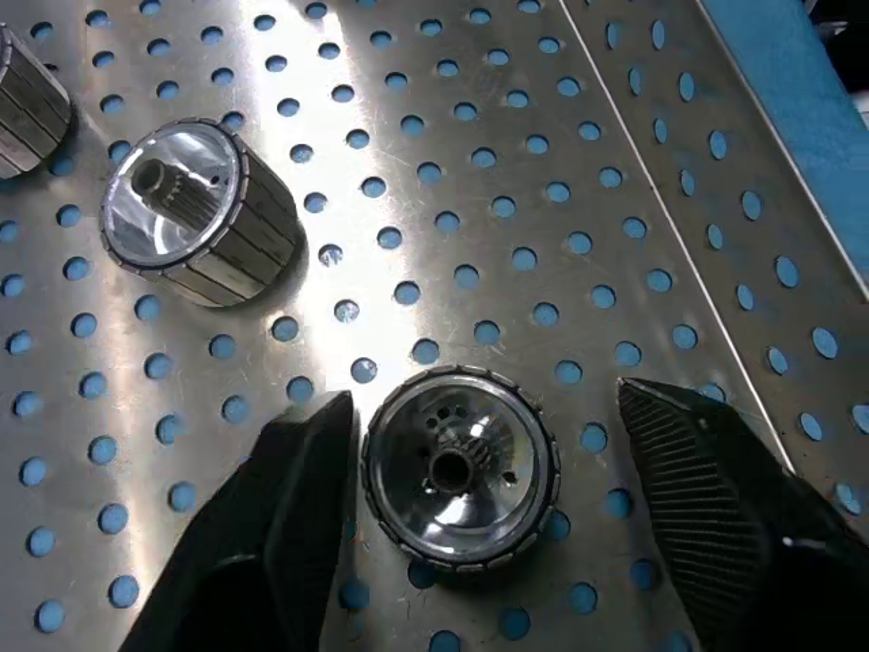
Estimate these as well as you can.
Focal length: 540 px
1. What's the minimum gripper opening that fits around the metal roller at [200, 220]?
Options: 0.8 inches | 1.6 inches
1.6 inches
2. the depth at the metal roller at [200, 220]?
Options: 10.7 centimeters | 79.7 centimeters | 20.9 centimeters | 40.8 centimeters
10.7 centimeters
